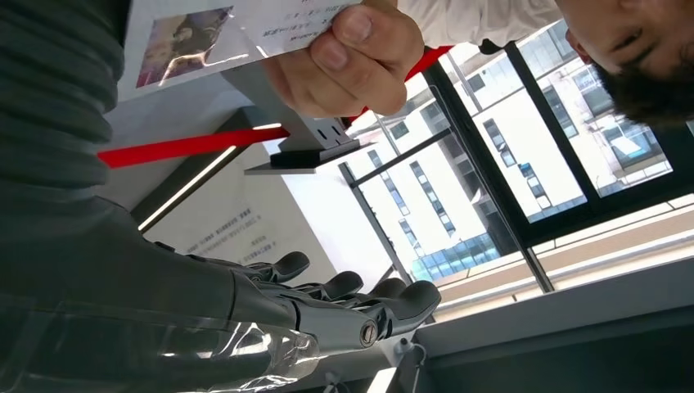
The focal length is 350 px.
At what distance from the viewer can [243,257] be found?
249.1 cm
